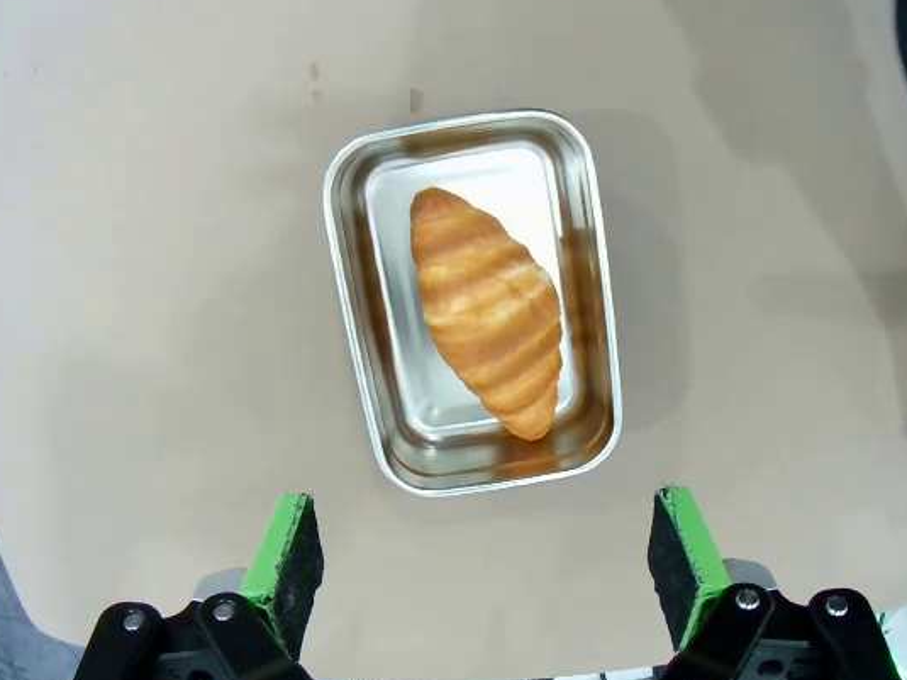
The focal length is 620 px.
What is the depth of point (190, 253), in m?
0.332
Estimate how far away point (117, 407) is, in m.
0.357
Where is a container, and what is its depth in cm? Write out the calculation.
Location: (516, 163)
Edge pixels: (448, 121), (506, 486)
Size in the image = sqrt((506 - 448)^2 + (486 - 121)^2) = 370 px
Real size: about 19.4 cm
Depth = focal length * real size / size in the image = 620 * 19.4 / 370 = 32.5 cm
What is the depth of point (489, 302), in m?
0.297
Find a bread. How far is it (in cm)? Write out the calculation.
Location: (489, 299)
Edge pixels: (411, 211), (555, 391)
Size in the image = sqrt((555 - 411)^2 + (391 - 211)^2) = 231 px
Real size: about 12.0 cm
Depth = focal length * real size / size in the image = 620 * 12.0 / 231 = 32.2 cm
